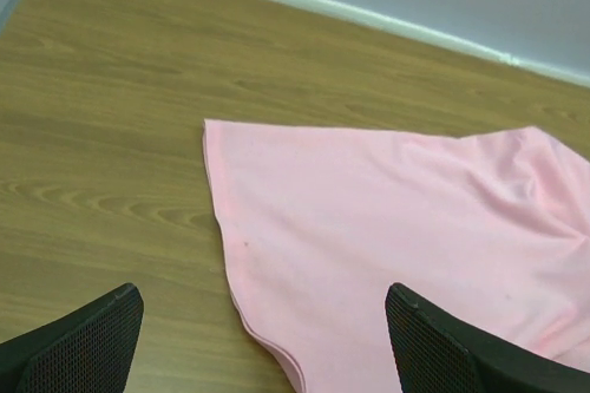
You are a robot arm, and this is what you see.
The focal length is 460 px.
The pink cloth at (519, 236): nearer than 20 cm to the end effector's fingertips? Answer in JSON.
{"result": false}
